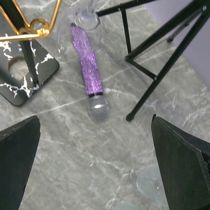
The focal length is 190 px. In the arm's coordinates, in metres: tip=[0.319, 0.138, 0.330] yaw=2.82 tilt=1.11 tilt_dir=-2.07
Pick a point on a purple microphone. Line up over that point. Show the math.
Purple microphone: pixel (89, 74)
Spot straight below the gripper: (57, 131)
Offset right in the image ≈ 0.064 m
Offset up in the image ≈ 0.133 m
Image right, in the arm's axes = (cos(yaw), sin(yaw)) = (cos(2.82), sin(2.82)) = (-0.949, 0.316)
Image up, in the arm's axes = (-sin(yaw), cos(yaw)) = (-0.316, -0.949)
Move = offset right × image right + offset up × image up = 0.064 × (-0.949, 0.316) + 0.133 × (-0.316, -0.949) = (-0.103, -0.106) m
New position = tip + move = (0.319, 0.138) + (-0.103, -0.106) = (0.216, 0.032) m
Distance to move = √((-0.103)² + (-0.106)²) = 0.148 m
Lined up before the move (within 0.02 m)? 0.148 ≥ 0.02, so no
